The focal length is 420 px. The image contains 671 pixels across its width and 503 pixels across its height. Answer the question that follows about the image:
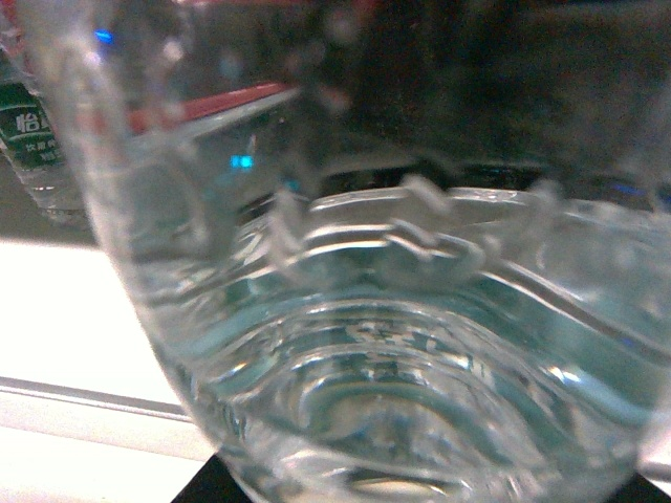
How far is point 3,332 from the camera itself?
266 millimetres

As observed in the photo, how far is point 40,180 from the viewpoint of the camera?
0.966ft

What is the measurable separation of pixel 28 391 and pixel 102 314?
0.186ft

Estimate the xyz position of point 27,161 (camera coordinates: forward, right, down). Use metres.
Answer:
(0.281, -0.214, -0.068)

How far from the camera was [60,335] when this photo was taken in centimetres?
26.2

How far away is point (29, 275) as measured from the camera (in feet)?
0.993

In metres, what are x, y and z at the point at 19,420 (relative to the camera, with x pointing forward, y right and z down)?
(0.247, -0.192, 0.094)

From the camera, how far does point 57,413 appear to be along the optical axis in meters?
0.238

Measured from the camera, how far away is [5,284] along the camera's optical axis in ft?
0.972

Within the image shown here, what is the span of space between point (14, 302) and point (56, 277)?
0.095ft

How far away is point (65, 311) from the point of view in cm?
27.6

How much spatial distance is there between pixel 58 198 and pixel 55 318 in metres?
0.094

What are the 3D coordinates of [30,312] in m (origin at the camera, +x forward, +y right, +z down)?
(0.276, -0.208, 0.034)

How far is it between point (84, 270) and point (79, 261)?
0.014 meters

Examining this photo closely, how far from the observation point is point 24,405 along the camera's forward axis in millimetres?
240

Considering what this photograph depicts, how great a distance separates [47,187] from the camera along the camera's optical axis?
0.299m

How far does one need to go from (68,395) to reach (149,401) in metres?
0.050
